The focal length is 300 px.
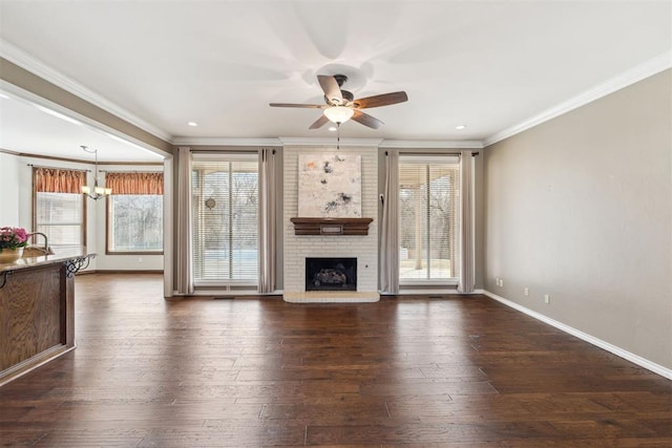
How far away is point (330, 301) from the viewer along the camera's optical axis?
5.07m

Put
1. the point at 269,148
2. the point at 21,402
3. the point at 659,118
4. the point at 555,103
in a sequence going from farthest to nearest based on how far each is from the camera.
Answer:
the point at 269,148
the point at 555,103
the point at 659,118
the point at 21,402

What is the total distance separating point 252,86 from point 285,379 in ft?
9.49

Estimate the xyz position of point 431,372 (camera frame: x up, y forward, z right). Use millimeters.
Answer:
(-1324, 2699, 844)

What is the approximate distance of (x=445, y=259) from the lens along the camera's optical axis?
5680 mm

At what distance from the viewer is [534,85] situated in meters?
3.21

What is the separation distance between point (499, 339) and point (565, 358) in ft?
2.02

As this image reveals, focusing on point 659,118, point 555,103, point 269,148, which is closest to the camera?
point 659,118

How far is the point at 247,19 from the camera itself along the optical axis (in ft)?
7.04

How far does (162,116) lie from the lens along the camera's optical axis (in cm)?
422

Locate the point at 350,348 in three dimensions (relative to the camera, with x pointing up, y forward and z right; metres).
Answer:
(-1.32, 3.21, 0.15)

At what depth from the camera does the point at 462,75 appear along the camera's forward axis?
297cm

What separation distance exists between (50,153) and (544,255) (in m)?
9.69

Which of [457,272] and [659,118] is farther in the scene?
[457,272]

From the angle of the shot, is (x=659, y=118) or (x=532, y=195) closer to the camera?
(x=659, y=118)

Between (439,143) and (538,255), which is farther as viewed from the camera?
(439,143)

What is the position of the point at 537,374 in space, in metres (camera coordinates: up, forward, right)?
(-1.32, 2.68, 1.77)

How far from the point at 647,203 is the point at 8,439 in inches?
205

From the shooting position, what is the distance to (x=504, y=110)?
3975 mm

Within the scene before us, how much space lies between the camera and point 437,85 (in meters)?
3.21

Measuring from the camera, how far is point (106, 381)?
2.57 meters

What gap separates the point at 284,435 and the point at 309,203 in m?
3.80

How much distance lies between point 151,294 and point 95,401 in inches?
145
